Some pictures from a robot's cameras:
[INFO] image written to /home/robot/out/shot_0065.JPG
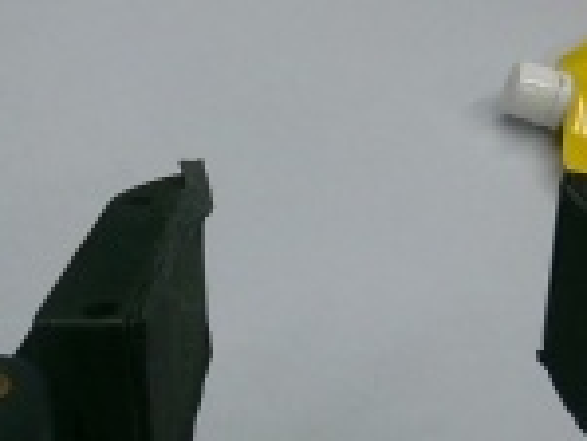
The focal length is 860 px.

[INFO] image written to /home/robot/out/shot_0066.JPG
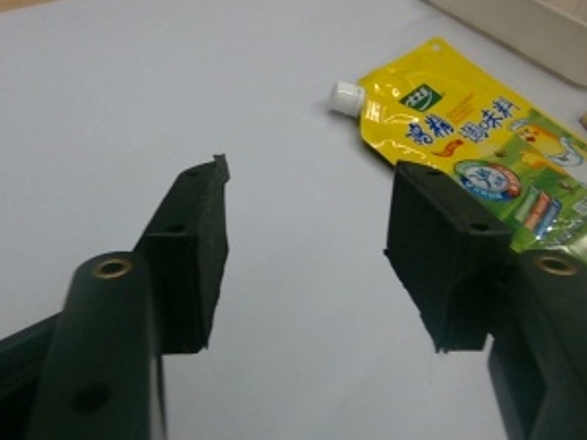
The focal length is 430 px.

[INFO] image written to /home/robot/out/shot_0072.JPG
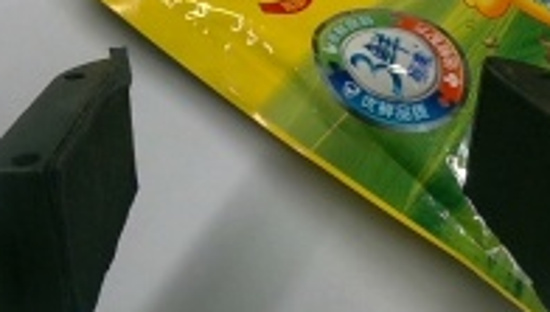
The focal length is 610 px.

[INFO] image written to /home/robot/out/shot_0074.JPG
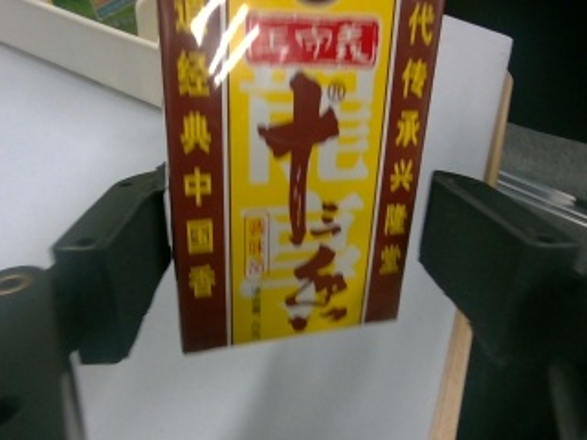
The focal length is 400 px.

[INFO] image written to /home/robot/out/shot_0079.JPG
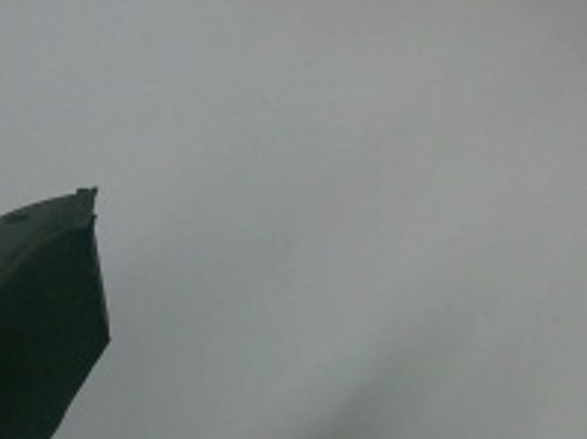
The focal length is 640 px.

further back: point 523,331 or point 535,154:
point 535,154
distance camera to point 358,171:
20.9 centimeters
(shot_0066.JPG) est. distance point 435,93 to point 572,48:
15.8 centimeters
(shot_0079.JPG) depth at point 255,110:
21.8 centimeters
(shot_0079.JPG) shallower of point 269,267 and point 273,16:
point 269,267
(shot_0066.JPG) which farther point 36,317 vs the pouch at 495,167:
the pouch at 495,167
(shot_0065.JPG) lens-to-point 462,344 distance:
24.8 centimeters
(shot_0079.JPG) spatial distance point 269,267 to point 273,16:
10.7 centimeters
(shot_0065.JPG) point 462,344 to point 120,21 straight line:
19.1 centimeters
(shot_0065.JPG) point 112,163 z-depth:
28.9 centimeters
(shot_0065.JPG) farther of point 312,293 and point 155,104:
point 155,104
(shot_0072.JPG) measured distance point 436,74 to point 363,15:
2.7 centimeters
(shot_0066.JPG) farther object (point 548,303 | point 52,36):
point 52,36
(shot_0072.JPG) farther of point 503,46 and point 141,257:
point 503,46
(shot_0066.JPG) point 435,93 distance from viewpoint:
32.9 centimeters
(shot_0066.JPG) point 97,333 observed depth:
6.1 centimeters
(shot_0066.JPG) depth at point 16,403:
6.3 centimeters
